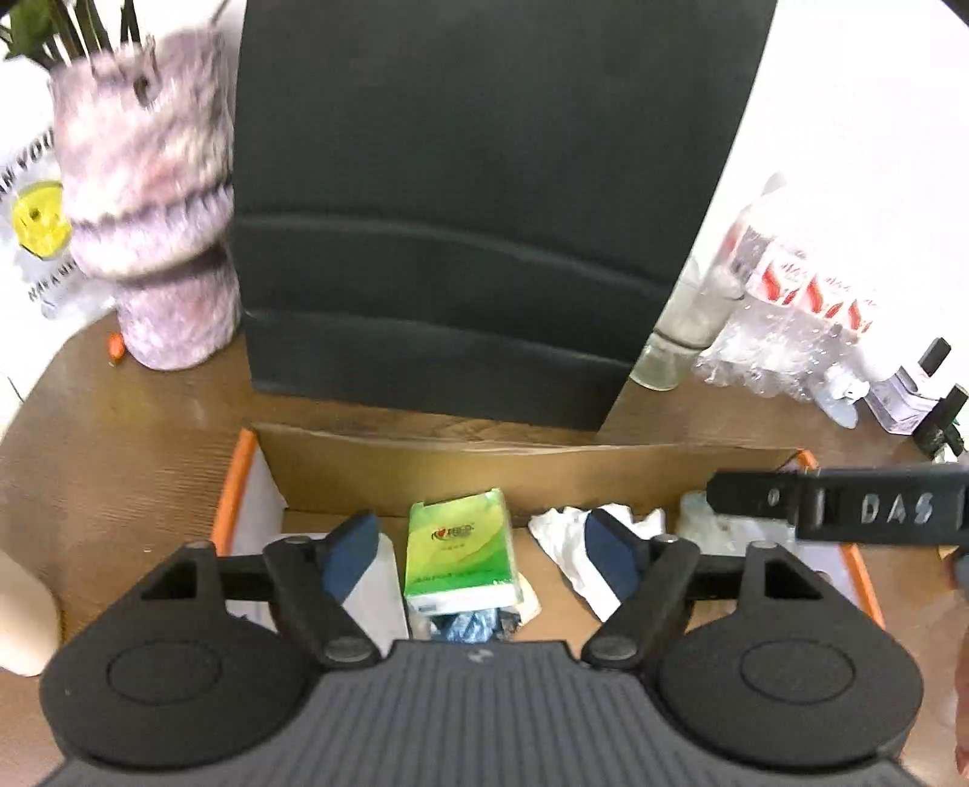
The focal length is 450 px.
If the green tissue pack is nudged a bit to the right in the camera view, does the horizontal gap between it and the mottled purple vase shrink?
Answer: No
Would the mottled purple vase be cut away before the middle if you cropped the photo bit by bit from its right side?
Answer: No
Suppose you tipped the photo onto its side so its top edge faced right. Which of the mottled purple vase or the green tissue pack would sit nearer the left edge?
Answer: The green tissue pack
